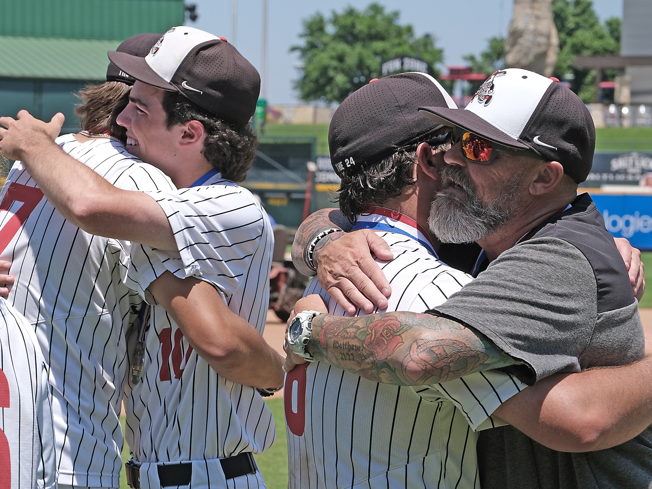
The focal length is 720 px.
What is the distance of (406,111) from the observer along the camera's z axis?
2.07 metres

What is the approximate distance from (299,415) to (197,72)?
3.83 feet

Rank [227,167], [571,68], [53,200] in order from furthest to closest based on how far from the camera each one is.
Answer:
1. [571,68]
2. [227,167]
3. [53,200]

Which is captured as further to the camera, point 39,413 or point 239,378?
point 239,378

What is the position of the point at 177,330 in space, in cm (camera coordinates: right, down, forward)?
(-48, 28, 232)

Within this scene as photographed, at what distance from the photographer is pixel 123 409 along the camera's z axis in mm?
6813

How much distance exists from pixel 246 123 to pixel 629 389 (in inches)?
61.4

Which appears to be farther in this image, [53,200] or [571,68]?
[571,68]

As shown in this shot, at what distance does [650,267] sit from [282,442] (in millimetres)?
13958

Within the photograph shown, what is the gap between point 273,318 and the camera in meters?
10.6

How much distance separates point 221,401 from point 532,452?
1.01 metres

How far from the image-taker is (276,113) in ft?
220

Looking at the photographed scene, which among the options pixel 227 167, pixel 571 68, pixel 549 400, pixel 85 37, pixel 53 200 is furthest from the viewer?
pixel 571 68

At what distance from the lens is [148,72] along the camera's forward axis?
2.40 m

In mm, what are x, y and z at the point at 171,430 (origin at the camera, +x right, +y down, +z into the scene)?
(-492, 592, 2294)

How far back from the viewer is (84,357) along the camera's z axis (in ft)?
7.40

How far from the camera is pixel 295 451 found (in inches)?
84.1

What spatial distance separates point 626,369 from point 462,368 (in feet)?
1.53

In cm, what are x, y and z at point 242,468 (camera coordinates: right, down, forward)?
(-27, 74, 236)

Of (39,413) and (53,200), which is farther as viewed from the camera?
(53,200)

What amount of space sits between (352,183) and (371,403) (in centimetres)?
66

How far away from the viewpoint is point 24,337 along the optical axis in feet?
5.31

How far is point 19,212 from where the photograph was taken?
2.31 metres
